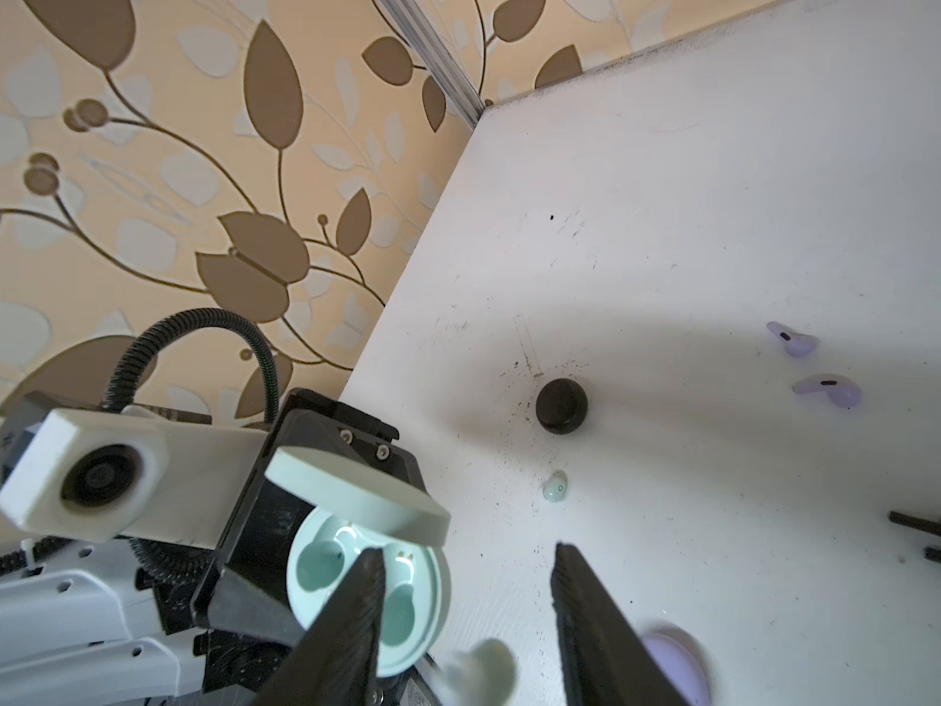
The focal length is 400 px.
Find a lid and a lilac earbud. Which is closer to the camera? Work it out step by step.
Lid: pixel (361, 493), depth ≈ 10.1 cm
Lilac earbud: pixel (839, 388), depth ≈ 25.1 cm
Comparison: 10.1 < 25.1
Answer: lid
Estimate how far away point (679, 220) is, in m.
0.39
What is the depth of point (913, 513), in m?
0.22
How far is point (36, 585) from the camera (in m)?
0.23
